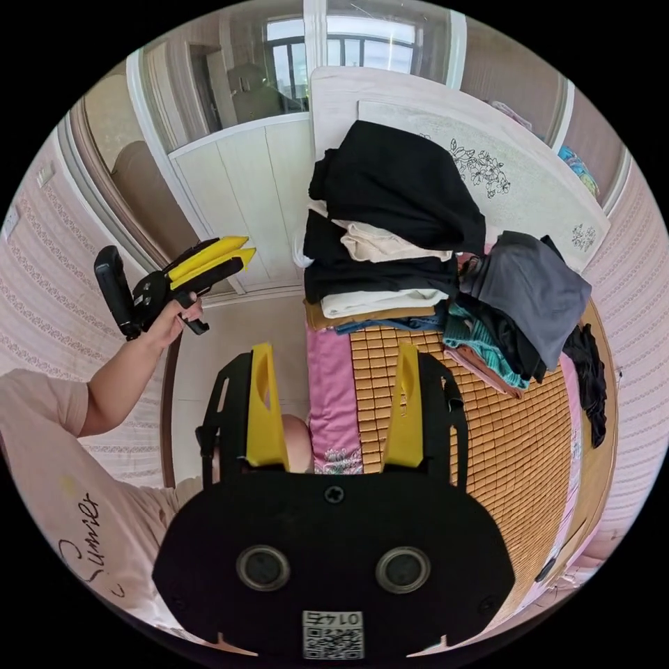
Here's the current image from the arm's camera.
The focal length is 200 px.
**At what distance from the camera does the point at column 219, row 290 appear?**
The z-distance from the camera to the point at column 219, row 290 is 993 mm.

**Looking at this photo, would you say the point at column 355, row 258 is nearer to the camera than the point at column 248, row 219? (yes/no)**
Yes

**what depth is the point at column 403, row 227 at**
Along the camera's viewing axis, the point at column 403, row 227 is 219 mm out.

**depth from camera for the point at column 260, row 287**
The camera's distance to the point at column 260, row 287 comes out to 968 mm.

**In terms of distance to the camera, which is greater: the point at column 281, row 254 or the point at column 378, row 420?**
Between the point at column 281, row 254 and the point at column 378, row 420, the one lying at greater depth is the point at column 281, row 254.

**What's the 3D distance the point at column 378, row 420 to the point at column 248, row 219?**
Taking depth into account, the point at column 378, row 420 and the point at column 248, row 219 are 749 mm apart.

